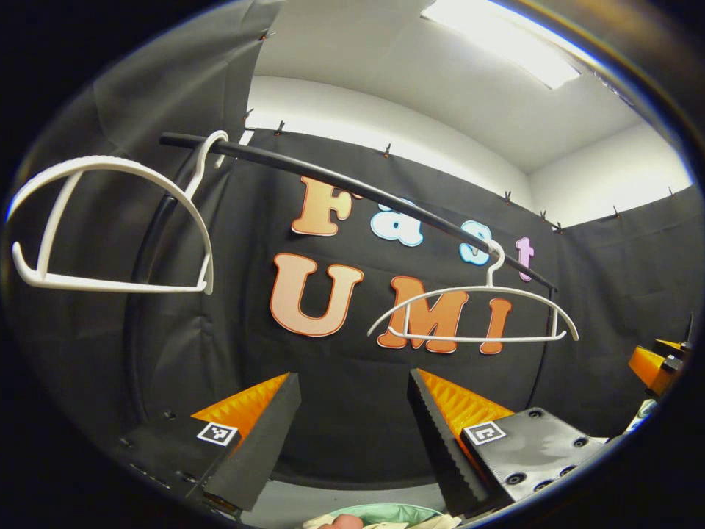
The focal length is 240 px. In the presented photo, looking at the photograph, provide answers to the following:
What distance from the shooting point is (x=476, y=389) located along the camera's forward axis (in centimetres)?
84.5

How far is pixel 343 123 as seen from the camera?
1.442m

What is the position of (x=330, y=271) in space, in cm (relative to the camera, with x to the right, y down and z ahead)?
(-8.6, 3.1, 90.1)

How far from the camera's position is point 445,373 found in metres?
0.847

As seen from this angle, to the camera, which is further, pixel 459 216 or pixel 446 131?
pixel 446 131

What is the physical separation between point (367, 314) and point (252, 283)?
477 millimetres

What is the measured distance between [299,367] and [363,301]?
15.40 inches

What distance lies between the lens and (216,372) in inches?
27.54

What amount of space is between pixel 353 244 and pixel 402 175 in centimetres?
45.9

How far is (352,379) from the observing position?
2.675 ft

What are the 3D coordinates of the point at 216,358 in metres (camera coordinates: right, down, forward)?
(-0.521, 0.403, 0.721)

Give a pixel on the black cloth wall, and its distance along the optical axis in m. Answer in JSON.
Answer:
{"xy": [341, 411], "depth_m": 0.779}

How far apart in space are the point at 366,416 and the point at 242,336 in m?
0.630

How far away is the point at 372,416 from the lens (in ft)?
2.556

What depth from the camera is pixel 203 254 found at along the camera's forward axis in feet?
2.606

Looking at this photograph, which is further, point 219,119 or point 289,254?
point 289,254

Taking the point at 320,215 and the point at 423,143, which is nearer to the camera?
the point at 320,215

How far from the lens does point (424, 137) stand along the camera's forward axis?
1630 mm
